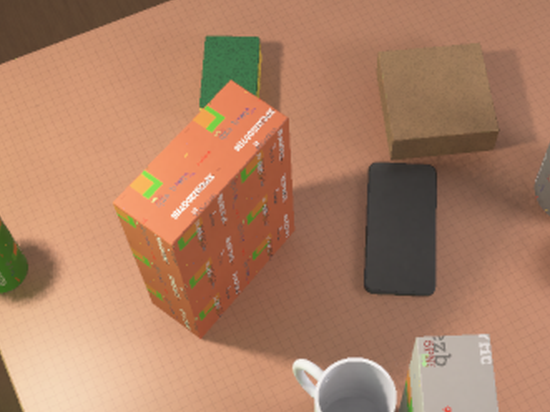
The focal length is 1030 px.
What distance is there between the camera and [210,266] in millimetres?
945

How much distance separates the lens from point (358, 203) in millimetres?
1106

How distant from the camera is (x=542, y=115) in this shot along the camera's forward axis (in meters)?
1.148

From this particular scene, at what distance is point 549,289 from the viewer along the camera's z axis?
1050 millimetres

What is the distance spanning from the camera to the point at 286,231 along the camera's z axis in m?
1.073

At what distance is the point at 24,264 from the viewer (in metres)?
1.067

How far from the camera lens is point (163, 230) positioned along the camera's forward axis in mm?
850

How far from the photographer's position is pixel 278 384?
1.016m
